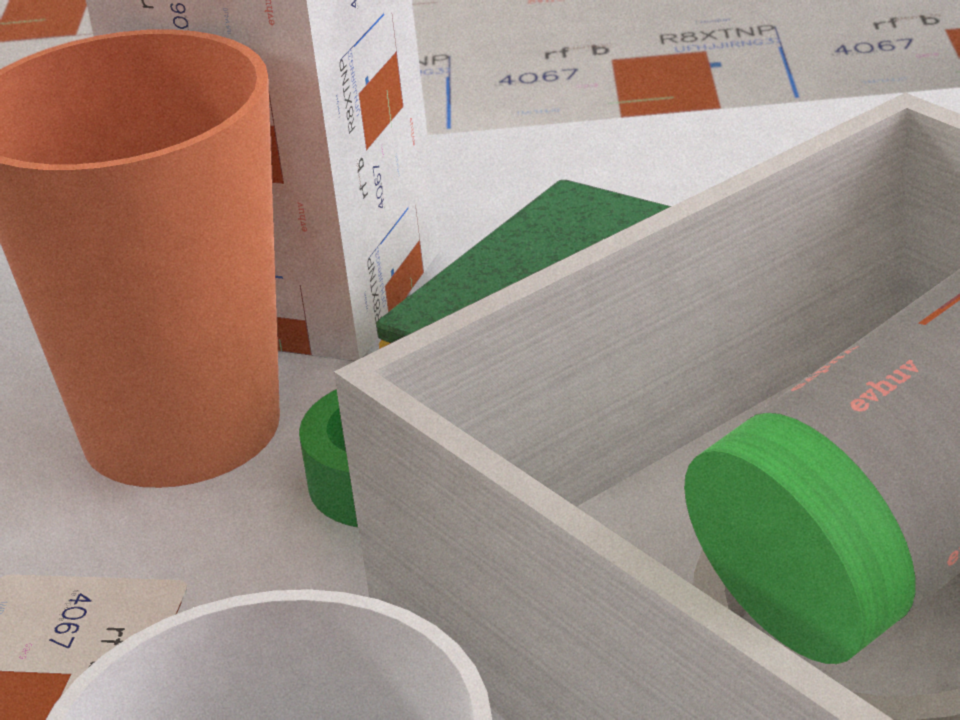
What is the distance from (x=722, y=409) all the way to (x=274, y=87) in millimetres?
157

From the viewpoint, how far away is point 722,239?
0.552 m

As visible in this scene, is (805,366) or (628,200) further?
(628,200)

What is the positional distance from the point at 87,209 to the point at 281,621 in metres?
0.180

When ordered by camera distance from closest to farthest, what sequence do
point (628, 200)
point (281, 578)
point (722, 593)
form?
point (722, 593), point (281, 578), point (628, 200)

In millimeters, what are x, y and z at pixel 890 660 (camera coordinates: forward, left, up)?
(495, -99, -73)

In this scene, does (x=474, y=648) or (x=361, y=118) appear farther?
(x=361, y=118)

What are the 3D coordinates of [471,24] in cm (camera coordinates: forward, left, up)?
(239.8, 1.0, 39.2)

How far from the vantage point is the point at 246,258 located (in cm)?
55.8

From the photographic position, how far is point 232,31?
58.1cm

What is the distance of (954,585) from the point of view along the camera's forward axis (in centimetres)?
51.6

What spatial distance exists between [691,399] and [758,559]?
5.95 inches

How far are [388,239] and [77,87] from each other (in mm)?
110

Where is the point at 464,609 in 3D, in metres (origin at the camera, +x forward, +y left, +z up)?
(0.488, 0.004, -0.059)

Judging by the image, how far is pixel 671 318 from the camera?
0.551 metres

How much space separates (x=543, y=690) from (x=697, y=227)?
139 millimetres

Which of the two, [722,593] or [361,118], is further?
[361,118]

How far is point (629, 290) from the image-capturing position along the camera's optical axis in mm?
536

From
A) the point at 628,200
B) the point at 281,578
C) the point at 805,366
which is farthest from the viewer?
the point at 628,200

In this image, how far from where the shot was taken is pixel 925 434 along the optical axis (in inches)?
16.02

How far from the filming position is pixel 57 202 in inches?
20.66

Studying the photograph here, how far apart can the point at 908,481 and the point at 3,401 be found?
32.7 centimetres

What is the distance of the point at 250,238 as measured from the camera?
1.825 ft
